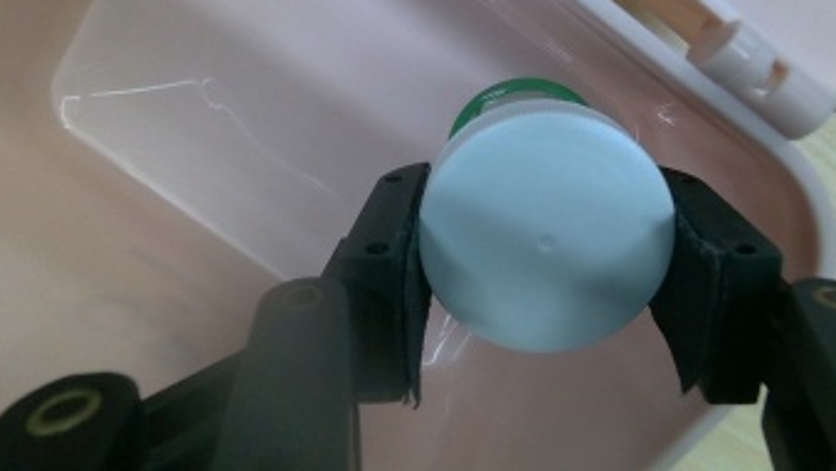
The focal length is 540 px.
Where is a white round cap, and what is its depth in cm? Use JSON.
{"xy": [548, 205], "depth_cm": 8.3}
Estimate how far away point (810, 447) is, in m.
0.07
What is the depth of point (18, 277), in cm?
15.7
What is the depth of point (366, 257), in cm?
7.3
